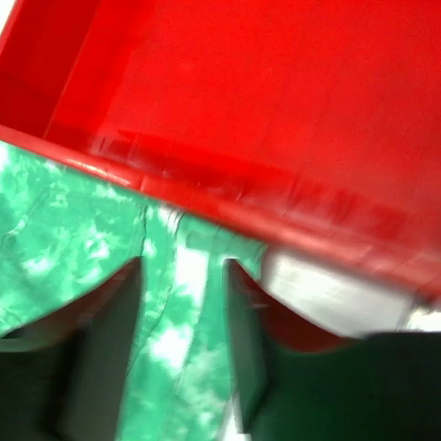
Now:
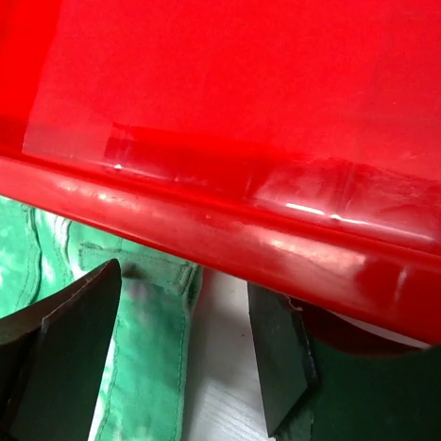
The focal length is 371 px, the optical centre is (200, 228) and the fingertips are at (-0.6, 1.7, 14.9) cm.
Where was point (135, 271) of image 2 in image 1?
[227, 248]
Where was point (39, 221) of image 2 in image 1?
[150, 215]
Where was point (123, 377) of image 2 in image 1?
[210, 313]
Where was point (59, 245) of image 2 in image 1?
[170, 231]
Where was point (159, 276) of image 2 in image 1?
[244, 251]
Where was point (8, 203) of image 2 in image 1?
[122, 201]
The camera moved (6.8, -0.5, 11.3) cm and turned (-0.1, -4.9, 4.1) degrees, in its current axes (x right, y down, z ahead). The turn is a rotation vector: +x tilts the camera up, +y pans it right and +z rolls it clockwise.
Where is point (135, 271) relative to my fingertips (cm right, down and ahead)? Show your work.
Same point in image 1: (227, 248)
Lens distortion: small
Corrected for the turn = (227, 248) rotated by (0.1, 4.9, -4.1) degrees = (261, 244)
Parallax in x = 261 − 135 = 126 px
Pixels from centre = 261 − 200 = 61 px
Depth = (focal length × move right − pixels from centre × move ahead) / parallax = (371 × 6.8 − 61 × 11.3) / 126 = (2522.8 − 689.3) / 126 = 1833.5 / 126 = 14.6 cm
Right of the camera = (x − centre x) × depth / focal length = (135 − 200) × 14.6 / 371 = -2.6 cm
Down from the camera = (y − centre y) × depth / focal length = (271 − 228) × 14.6 / 371 = 1.7 cm
Offset = (right, down, depth) − fingertips = (-2.6, 1.7, 14.6) − (-0.6, 1.7, 14.9) = (-2.0, 0.0, -0.3) cm
Is that point where the fingertips would close? yes
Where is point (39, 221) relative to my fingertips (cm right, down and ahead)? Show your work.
Same point in image 1: (150, 215)
Lens distortion: small
Corrected for the turn = (150, 215) rotated by (0.1, 4.9, -4.1) degrees = (181, 217)
Parallax in x = 181 − 39 = 142 px
Pixels from centre = 181 − 200 = -19 px
Depth = (focal length × move right − pixels from centre × move ahead) / parallax = (371 × 6.8 − (-19) × 11.3) / 142 = (2522.8 − (-214.7)) / 142 = 2737.5 / 142 = 19.3 cm
Right of the camera = (x − centre x) × depth / focal length = (39 − 200) × 19.3 / 371 = -8.4 cm
Down from the camera = (y − centre y) × depth / focal length = (221 − 228) × 19.3 / 371 = -0.4 cm
Offset = (right, down, depth) − fingertips = (-8.4, -0.4, 19.3) − (-0.6, 1.7, 14.9) = (-7.8, -2.1, 4.4) cm
Is that point where the fingertips would close? no
